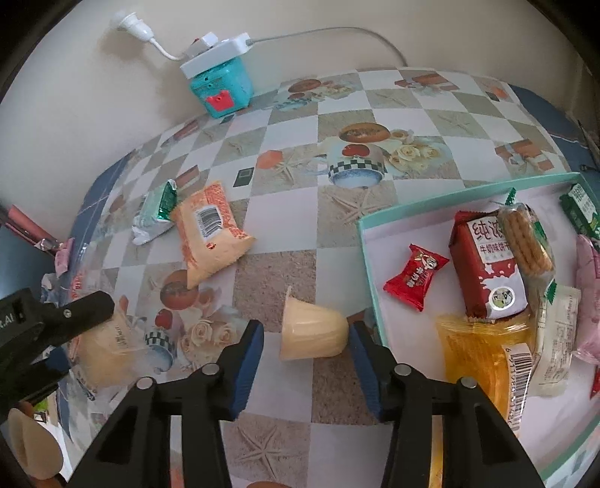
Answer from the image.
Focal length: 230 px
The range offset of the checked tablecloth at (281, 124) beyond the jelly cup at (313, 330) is 5 inches.
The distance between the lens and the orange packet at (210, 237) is 6 inches.
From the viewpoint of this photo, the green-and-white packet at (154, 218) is 8 inches away.
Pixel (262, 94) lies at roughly 12 inches from the camera.
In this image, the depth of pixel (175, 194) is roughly 10 inches.
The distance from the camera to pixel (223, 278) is 7 inches.
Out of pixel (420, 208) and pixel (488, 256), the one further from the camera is pixel (420, 208).
